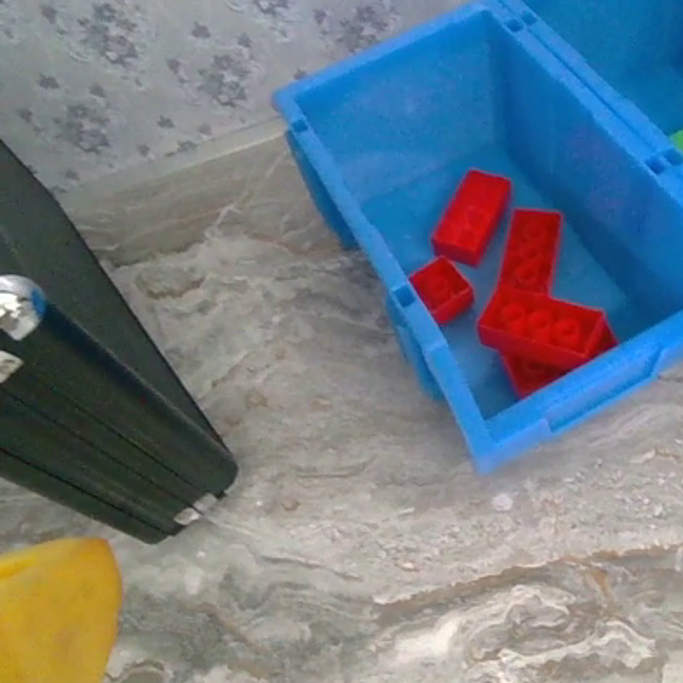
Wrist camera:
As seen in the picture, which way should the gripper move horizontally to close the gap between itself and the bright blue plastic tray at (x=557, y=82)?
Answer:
Right
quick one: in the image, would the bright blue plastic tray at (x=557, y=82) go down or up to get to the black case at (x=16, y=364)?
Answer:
Down
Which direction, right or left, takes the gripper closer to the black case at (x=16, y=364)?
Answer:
Left
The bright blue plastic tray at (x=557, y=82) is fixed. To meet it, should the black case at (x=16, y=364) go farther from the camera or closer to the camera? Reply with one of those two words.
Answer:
Farther
